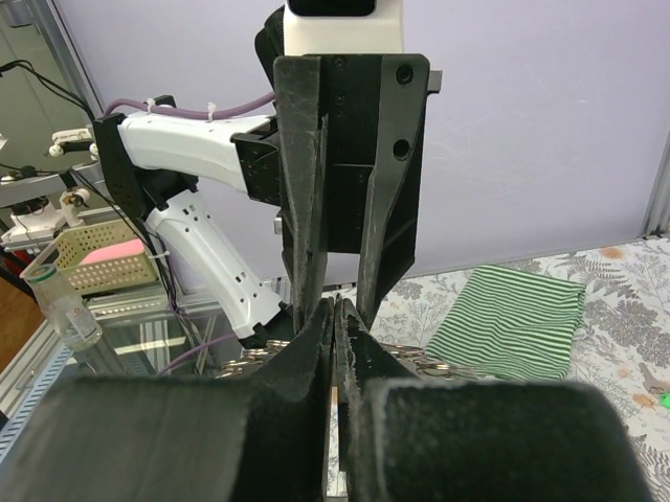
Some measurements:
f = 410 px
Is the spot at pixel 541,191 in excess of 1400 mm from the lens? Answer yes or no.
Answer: No
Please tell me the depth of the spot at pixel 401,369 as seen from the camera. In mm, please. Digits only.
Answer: 85
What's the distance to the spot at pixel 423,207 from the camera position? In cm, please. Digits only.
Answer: 81
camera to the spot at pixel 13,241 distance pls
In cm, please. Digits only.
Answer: 120
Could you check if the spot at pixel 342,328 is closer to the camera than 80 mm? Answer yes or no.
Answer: No
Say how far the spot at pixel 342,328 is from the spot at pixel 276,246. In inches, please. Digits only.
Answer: 29
